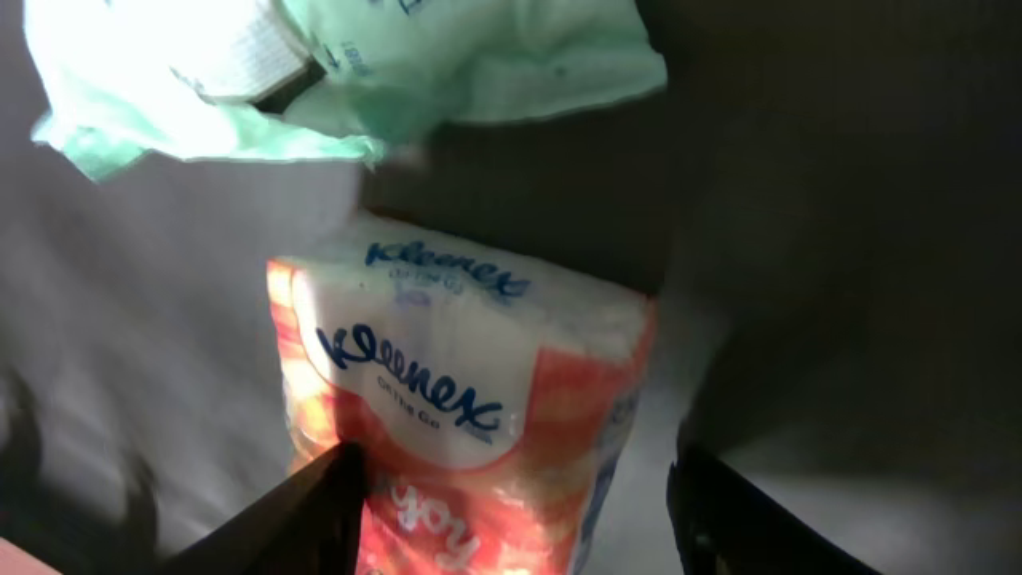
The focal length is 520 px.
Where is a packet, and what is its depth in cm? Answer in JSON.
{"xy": [463, 350], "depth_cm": 7.2}
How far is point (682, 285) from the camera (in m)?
0.085
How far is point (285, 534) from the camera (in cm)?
6.5
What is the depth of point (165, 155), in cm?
9.5
